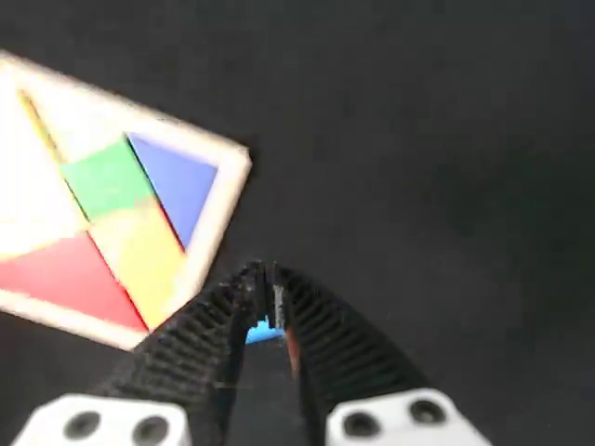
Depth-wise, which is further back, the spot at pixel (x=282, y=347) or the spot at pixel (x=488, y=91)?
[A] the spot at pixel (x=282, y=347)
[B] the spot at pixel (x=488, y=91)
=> A
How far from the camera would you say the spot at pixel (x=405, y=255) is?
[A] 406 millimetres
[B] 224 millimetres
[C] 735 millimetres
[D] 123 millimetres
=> B
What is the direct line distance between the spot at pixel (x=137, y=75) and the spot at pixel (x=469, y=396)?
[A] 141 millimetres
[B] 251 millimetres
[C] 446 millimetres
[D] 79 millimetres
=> B
